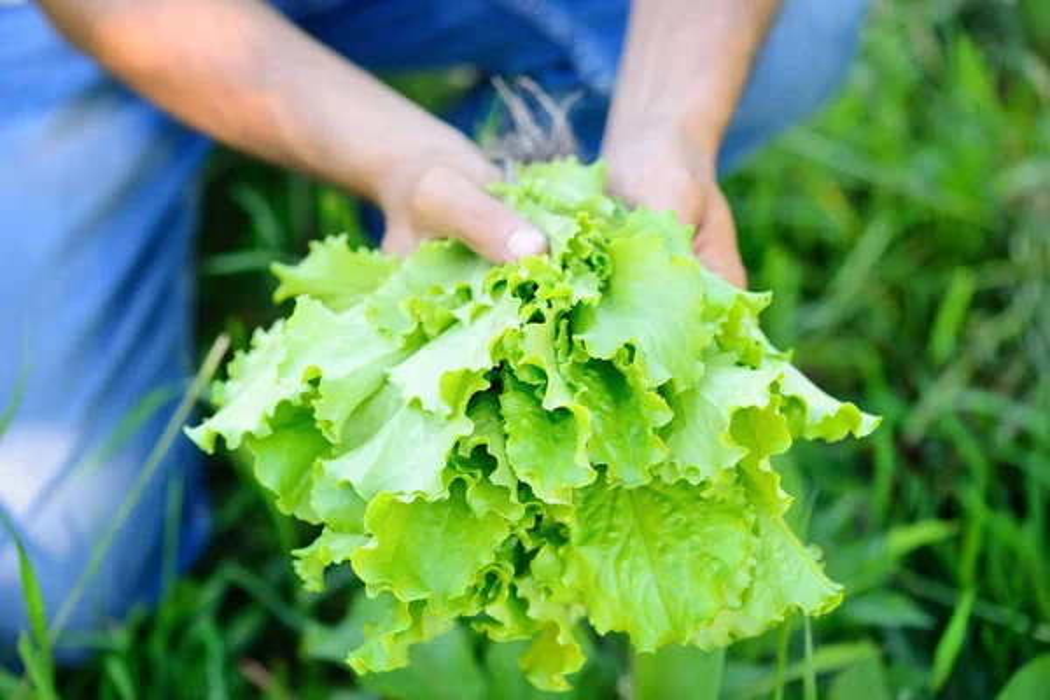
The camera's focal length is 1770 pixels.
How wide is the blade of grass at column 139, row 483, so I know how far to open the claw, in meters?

0.005 m.

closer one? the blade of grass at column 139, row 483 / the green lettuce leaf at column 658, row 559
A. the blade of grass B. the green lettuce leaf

B.

